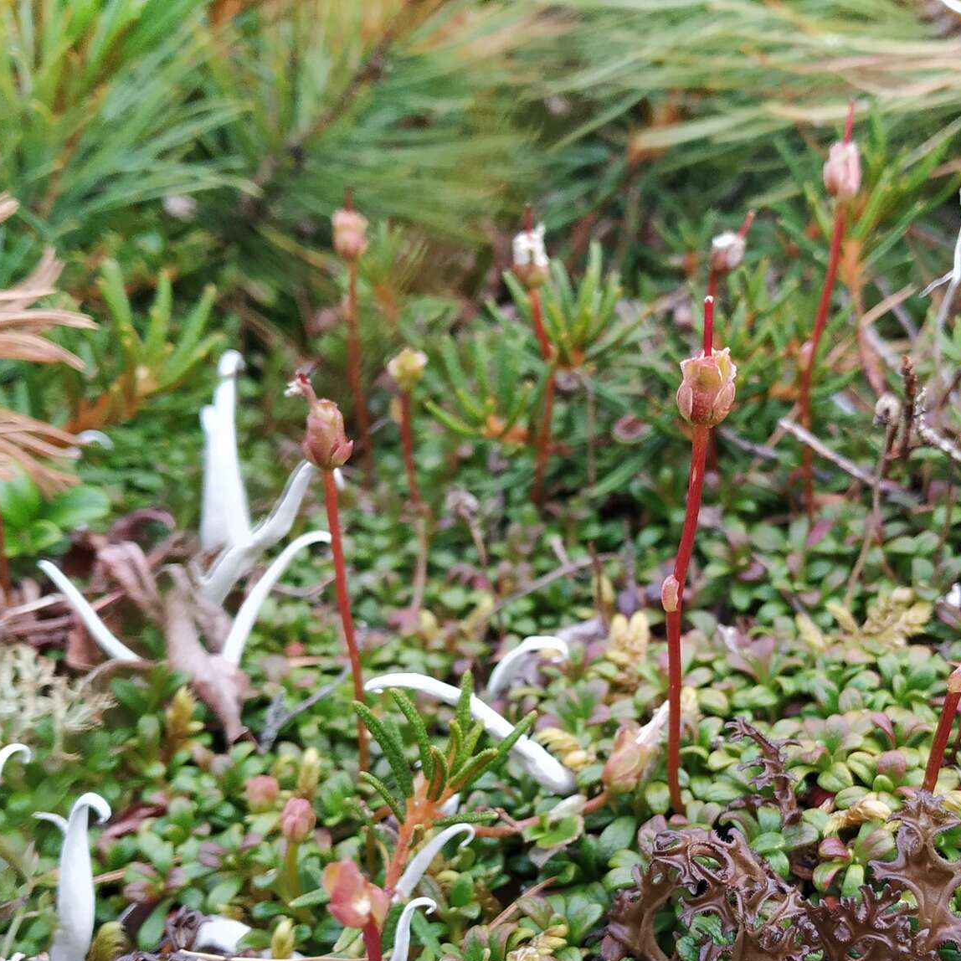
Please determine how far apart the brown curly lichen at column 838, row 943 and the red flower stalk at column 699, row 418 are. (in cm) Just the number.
4.7
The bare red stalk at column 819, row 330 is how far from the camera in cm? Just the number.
18.1
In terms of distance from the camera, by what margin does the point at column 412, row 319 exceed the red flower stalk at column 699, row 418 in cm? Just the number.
9.3
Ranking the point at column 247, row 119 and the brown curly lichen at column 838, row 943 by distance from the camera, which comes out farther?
point at column 247, row 119
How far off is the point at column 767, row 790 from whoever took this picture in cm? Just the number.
15.5
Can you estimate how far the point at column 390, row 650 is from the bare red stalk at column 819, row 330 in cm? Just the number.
6.1
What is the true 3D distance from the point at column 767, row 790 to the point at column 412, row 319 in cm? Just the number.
10.5
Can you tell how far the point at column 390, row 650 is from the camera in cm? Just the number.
18.6
